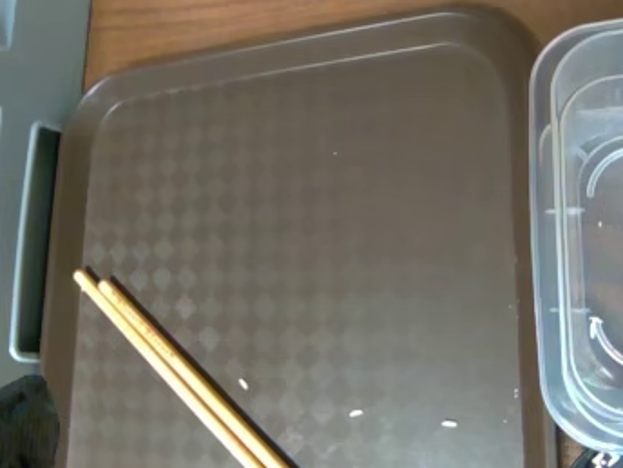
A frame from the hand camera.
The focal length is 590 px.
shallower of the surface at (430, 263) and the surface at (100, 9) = surface at (430, 263)
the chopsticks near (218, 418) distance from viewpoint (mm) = 332
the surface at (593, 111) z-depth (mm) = 252
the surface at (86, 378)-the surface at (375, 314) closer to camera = surface at (375, 314)
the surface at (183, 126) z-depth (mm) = 372
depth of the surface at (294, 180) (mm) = 334
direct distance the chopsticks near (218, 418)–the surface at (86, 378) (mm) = 99
